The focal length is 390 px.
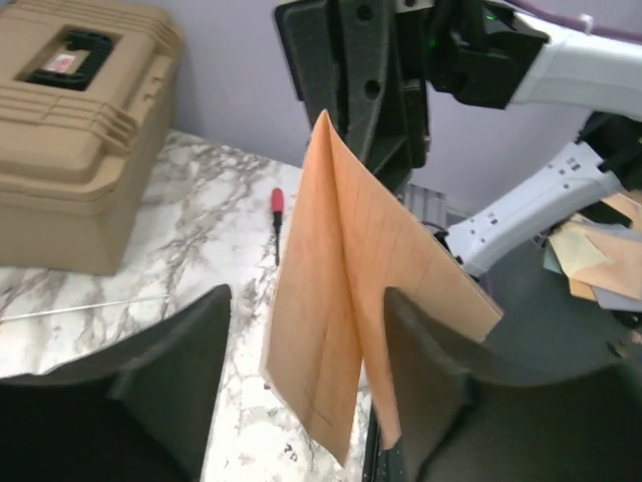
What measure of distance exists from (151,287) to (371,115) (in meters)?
0.480

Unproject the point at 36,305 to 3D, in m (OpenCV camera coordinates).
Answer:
(-0.378, 0.079, 0.511)

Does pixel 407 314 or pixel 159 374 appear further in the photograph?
pixel 407 314

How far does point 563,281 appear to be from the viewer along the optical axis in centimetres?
75.1

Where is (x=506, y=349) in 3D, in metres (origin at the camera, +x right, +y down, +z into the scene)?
(0.289, 0.165, 0.622)

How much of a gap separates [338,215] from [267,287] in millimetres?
468

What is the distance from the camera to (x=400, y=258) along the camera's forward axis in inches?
5.40

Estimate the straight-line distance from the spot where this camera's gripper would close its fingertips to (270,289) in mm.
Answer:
466

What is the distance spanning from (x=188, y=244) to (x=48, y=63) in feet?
0.987

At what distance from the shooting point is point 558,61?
0.299 metres

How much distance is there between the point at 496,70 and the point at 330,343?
23.2cm

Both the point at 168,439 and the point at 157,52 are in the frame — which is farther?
the point at 157,52

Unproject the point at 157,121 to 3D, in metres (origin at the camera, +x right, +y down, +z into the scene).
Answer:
(-0.288, -0.216, 0.676)

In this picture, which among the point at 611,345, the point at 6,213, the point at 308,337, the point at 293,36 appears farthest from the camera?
the point at 611,345

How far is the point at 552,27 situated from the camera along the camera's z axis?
1.000 feet

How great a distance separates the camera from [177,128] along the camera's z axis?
2.770 ft

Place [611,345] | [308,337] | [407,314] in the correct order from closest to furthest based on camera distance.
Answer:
[407,314] < [308,337] < [611,345]

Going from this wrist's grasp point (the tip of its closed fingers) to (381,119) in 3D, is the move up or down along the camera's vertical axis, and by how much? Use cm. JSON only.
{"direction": "up", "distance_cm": 8.8}

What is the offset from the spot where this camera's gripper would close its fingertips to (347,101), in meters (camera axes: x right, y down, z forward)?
(0.018, -0.091, 0.047)

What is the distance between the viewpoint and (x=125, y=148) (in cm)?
46.3

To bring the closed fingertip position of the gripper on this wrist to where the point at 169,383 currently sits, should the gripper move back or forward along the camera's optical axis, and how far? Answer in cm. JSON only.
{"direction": "back", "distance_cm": 5.9}

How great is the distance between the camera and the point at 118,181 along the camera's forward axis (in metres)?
0.442

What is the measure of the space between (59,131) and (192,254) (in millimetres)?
252

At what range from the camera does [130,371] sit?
73 millimetres

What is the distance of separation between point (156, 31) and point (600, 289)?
0.883 meters

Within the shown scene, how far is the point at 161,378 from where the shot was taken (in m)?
0.085

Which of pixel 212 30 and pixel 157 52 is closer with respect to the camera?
pixel 157 52
